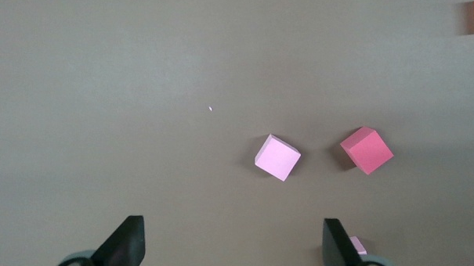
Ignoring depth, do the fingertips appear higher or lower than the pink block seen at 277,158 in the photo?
Lower
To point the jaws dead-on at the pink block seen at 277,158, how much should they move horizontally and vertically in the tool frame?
Right: 5.4 centimeters, down: 4.3 centimeters
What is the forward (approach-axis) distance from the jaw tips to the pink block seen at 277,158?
38.6 centimeters
